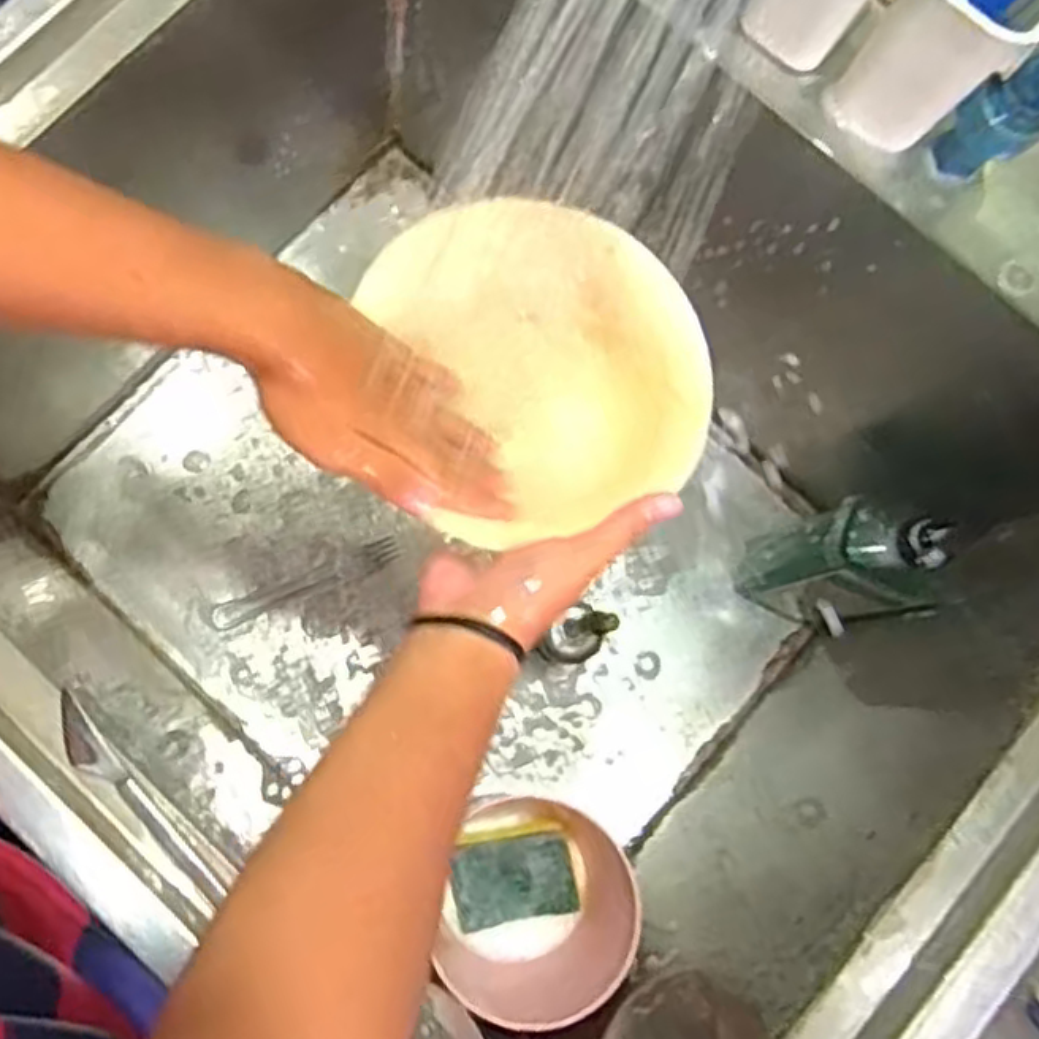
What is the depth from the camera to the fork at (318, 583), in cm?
88.1
